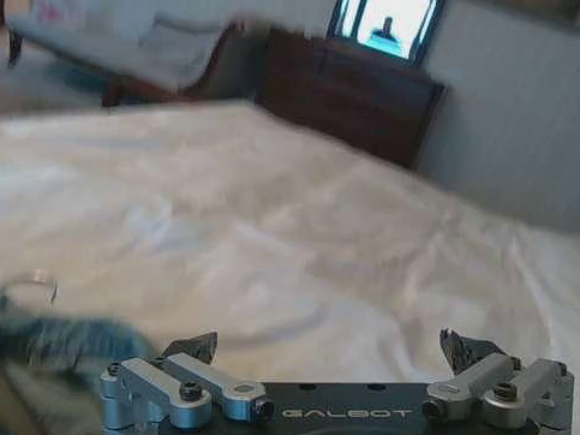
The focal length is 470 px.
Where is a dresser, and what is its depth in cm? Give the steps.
Location: (328, 85)
Opposite edges: (267, 60), (428, 125)
Apparent size = √((428 - 267)² + (125 - 60)²) = 174 px
True size ≈ 112.6 cm
Distance = focal length × true size / apparent size = 470 × 112.6 / 174 = 304.1 cm
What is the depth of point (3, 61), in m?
3.561
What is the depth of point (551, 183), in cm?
316.1
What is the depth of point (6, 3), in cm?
441.5
